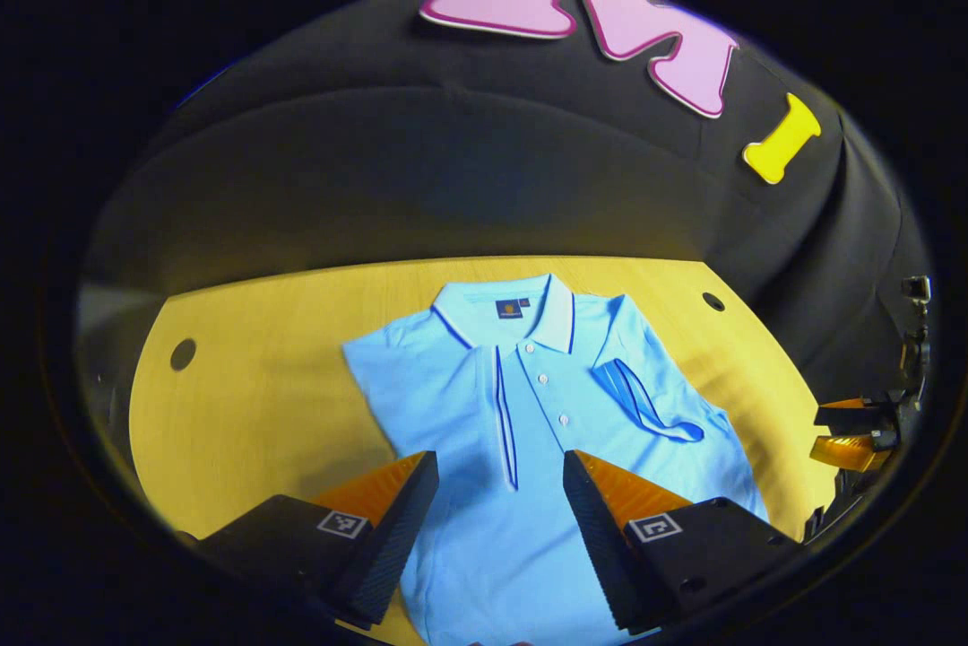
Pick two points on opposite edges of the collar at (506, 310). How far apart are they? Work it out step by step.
Physical size ≈ 16.4 cm
Opposite edges: (432, 306), (573, 314)
Apparent size = √((573 − 432)² + (314 − 306)²) = 141 px
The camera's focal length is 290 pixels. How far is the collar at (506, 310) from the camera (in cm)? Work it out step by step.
Depth = focal length × physical size / apparent size = 290 × 16.4 / 141 = 33.7 cm
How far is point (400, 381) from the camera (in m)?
0.24
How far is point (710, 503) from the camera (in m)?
0.06
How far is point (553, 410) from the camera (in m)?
0.25
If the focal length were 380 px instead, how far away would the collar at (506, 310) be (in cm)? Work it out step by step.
Depth = focal length × physical size / apparent size = 380 × 16.4 / 141 = 44.2 cm
